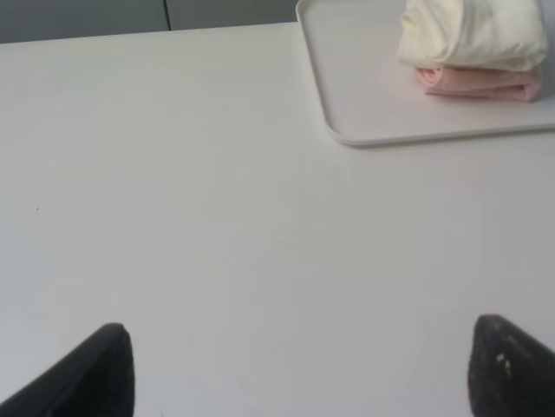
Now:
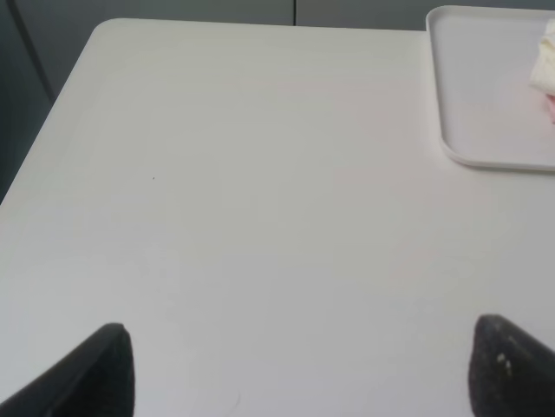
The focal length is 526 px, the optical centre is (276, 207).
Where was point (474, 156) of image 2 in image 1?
[359, 136]
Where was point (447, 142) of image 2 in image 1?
[332, 126]
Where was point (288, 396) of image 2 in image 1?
[211, 407]
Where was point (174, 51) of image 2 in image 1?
[42, 72]
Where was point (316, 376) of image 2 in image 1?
[237, 380]
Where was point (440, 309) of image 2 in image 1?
[348, 288]
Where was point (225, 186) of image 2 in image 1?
[116, 205]
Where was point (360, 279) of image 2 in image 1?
[268, 274]
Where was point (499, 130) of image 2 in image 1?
[378, 108]
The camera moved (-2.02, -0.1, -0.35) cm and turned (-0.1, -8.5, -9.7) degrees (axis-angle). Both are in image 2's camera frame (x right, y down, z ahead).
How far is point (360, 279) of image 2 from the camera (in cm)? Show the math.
In image 1: (268, 274)
Lens distortion: small
Corrected for the turn = (268, 274) rotated by (0.1, 8.5, 9.7) degrees = (335, 278)
Shift in x = 335 − 360 = -25 px
Pixels from centre = 335 − 276 = 59 px
Depth = (focal length × move right − pixels from centre × move ahead) ÷ shift = (526 × (-2.02) − 59 × (-0.35)) ÷ (-25) = (-1062.52 − (-20.65)) ÷ (-25) = -1041.87 ÷ (-25) = 41.7 cm
